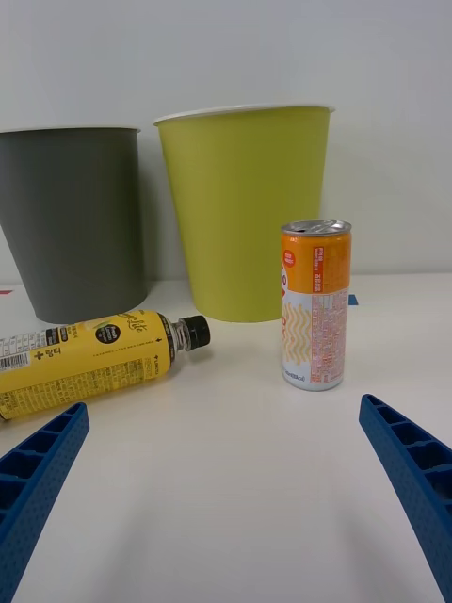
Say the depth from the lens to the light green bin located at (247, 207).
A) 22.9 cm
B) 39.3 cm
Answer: B)
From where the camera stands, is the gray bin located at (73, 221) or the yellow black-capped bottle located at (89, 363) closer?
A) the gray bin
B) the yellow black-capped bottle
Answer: B)
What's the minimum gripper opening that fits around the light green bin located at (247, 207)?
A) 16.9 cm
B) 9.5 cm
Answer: A)
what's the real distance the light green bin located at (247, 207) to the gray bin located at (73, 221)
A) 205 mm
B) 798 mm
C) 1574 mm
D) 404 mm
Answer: A)
